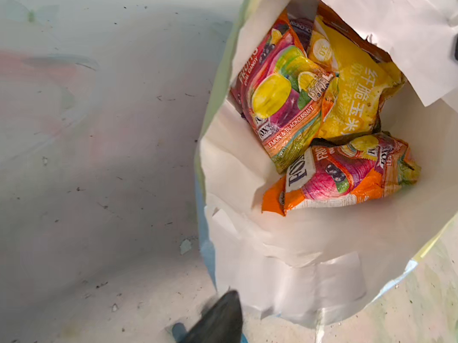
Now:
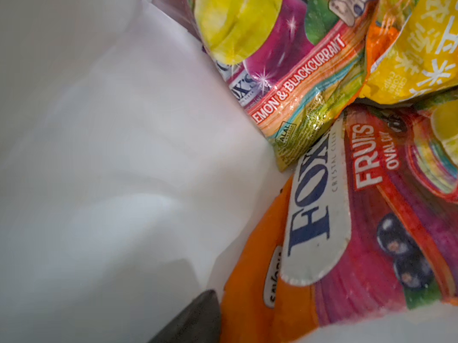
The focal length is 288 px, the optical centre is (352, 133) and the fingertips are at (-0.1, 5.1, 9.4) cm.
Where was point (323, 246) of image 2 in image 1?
[304, 178]
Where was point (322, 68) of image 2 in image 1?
[303, 120]
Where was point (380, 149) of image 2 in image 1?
[327, 149]
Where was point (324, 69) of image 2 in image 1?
[304, 121]
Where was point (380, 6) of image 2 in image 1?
[326, 93]
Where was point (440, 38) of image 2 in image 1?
[349, 108]
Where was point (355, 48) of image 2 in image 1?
[317, 110]
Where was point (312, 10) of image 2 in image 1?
[301, 96]
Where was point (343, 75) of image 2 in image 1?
[312, 123]
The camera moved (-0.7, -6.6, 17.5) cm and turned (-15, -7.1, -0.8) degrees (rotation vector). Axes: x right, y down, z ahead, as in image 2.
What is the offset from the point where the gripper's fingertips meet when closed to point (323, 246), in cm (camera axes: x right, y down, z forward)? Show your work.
In image 1: (304, 178)
Lens distortion: small
With the camera's turn undone = (304, 178) rotated by (15, 7.1, 0.8) degrees = (340, 102)
Parallax in y = 102 − 246 = -144 px
Pixels from centre = 102 − 133 = -31 px
Depth = (focal length × move down − pixels from centre × move ahead) / parallax = (288 × (-6.6) − (-31) × 17.5) / (-144) = (-1900.8 − (-542.5)) / (-144) = -1358.3 / (-144) = 9.4 cm
Right of the camera ≈ -0.9 cm
Down from the camera ≈ 3.4 cm
From the fingertips = (right, down, depth) − fingertips = (-0.9, 3.4, 9.4) − (-0.1, 5.1, 9.4) = (-0.8, -1.7, 0.0) cm
Between the fingers? maybe
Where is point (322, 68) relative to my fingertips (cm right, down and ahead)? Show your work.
In image 1: (303, 120)
Lens distortion: small, but non-square pixels can throw off triangulation
Depth ≈ 12.3 cm
Right of the camera ≈ -1.3 cm
Down from the camera ≈ -2.6 cm
From the fingertips = (right, down, depth) − fingertips = (-1.3, -2.6, 12.3) − (-0.1, 5.1, 9.4) = (-1.2, -7.7, 2.9) cm
Between the fingers? no
